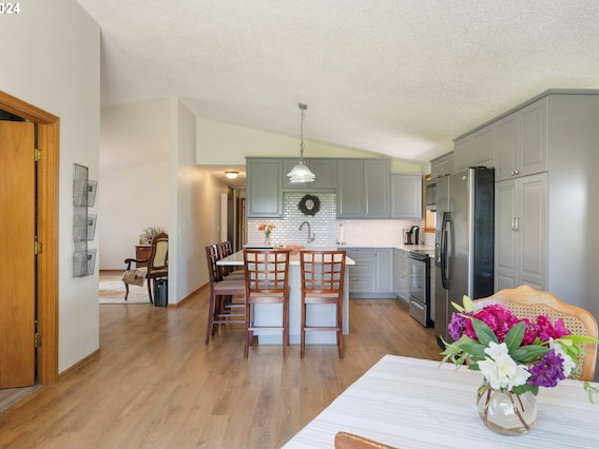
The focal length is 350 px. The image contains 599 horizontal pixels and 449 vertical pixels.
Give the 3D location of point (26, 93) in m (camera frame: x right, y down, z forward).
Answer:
(-1.87, -0.90, 2.45)

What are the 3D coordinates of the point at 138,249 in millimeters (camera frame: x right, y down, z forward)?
(-3554, 549, 7822)

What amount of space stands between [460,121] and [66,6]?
384 centimetres

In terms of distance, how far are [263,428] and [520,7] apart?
293 cm

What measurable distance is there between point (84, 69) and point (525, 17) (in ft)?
11.2

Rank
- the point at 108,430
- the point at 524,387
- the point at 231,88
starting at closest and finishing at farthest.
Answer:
1. the point at 524,387
2. the point at 108,430
3. the point at 231,88

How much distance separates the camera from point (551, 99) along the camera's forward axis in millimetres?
2340

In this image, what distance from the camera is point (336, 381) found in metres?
2.77

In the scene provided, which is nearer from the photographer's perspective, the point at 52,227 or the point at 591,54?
the point at 591,54

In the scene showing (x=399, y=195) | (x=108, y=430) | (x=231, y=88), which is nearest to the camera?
(x=108, y=430)

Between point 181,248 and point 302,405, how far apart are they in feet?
12.3

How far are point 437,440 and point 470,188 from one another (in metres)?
2.58

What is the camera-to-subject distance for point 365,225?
20.6 ft

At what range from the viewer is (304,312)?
3.31 m

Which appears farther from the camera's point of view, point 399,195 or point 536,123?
point 399,195

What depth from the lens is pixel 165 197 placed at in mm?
8749

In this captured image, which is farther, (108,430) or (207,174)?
(207,174)

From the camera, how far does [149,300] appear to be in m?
5.74

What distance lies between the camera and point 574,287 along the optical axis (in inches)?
91.3

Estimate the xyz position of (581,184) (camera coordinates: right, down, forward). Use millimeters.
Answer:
(1928, -270, 2316)

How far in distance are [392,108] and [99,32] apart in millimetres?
3029

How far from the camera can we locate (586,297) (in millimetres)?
2313

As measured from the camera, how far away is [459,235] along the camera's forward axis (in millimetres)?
3164
